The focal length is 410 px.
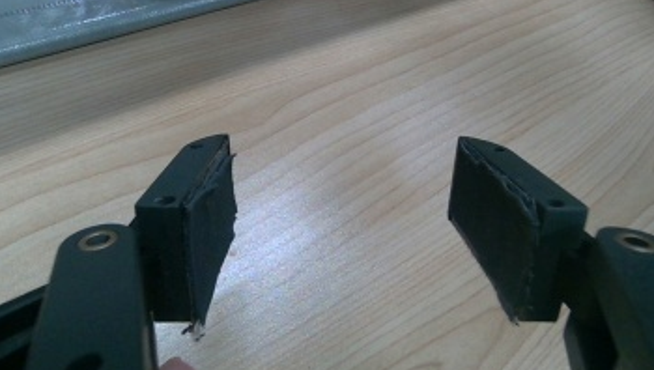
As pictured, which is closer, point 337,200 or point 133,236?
point 133,236

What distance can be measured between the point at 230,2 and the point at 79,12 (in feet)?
0.243

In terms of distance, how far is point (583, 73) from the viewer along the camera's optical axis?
0.259 metres

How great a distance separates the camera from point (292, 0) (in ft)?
0.761

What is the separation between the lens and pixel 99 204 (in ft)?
0.495

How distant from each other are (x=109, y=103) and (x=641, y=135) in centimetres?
29.0

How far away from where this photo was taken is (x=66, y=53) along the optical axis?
18.0 centimetres

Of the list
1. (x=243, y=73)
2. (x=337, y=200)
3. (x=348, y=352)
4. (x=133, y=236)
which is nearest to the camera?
(x=133, y=236)

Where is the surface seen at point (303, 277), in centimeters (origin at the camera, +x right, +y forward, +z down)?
(-0.9, 15.5, 3.5)

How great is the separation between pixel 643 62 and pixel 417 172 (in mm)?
214

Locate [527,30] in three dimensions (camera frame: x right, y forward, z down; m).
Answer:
(0.134, 0.270, -0.103)

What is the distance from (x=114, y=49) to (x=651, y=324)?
0.212 metres

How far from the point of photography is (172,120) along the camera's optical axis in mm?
176

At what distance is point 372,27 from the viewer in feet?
0.776

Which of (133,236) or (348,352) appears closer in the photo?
(133,236)

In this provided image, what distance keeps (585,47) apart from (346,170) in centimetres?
21.0

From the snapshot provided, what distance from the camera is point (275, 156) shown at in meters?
0.179

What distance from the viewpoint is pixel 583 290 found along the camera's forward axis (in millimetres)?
74

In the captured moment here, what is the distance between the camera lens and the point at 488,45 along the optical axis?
0.828 feet

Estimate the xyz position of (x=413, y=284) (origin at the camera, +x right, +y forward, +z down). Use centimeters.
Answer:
(3.4, 16.3, 4.0)

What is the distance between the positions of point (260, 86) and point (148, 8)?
0.232ft

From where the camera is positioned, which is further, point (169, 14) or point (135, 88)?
point (169, 14)

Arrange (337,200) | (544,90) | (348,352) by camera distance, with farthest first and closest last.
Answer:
1. (544,90)
2. (337,200)
3. (348,352)
